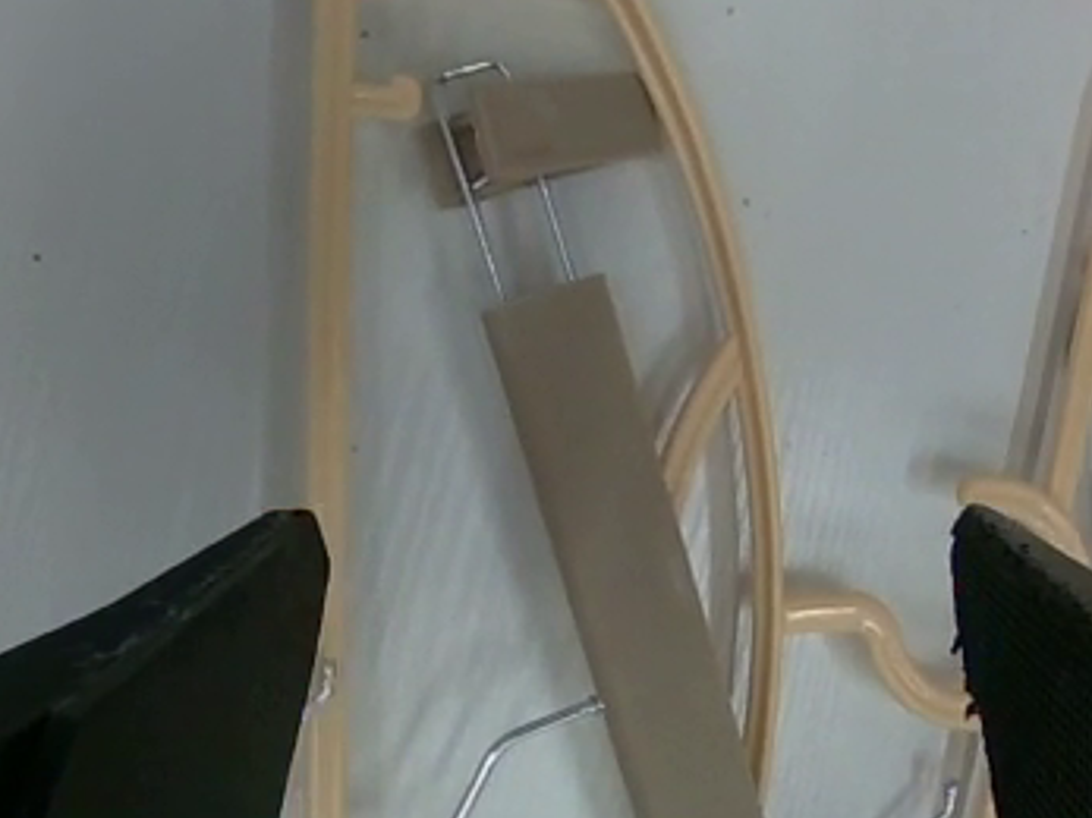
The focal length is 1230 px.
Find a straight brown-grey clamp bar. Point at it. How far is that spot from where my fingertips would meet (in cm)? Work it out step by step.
Where the fingertips would meet: pixel (624, 541), depth ≈ 14.9 cm
Straight brown-grey clamp bar: pixel (561, 357), depth ≈ 27.3 cm
Ahead = object depth - fingertip depth = 27.3 - 14.9 = 12.4 cm
Right of the fingertips ≈ -1.3 cm
Down from the fingertips ≈ -2.5 cm
Total distance = √(ahead² + right² + down²) = √(12.4² + (-1.3)² + (-2.5)²) = 12.7 cm
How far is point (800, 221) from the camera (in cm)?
30.9
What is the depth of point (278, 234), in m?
0.275
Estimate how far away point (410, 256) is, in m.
0.283
